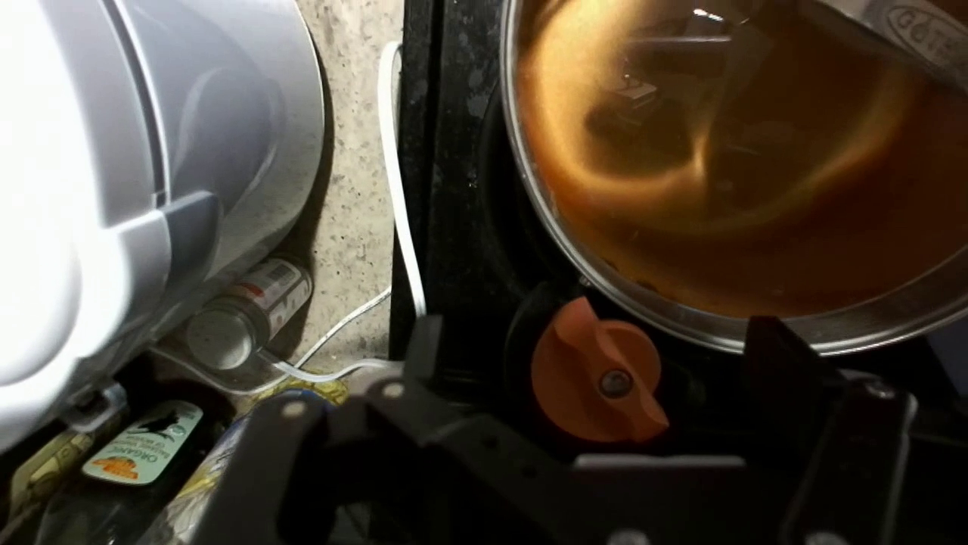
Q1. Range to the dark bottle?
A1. 368mm

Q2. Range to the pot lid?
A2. 335mm

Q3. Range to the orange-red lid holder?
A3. 216mm

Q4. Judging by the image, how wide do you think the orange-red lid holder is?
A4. 60mm

